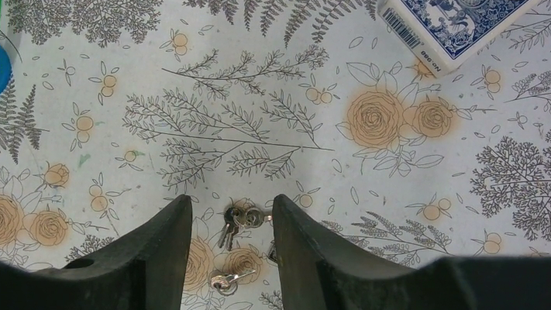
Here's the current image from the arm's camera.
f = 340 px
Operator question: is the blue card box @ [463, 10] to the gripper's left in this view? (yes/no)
no
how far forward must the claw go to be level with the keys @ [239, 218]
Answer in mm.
41 mm
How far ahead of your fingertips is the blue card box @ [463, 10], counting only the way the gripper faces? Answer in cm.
13.8 cm
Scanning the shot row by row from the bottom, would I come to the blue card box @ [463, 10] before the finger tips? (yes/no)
no
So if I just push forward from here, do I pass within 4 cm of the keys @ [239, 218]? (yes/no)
no
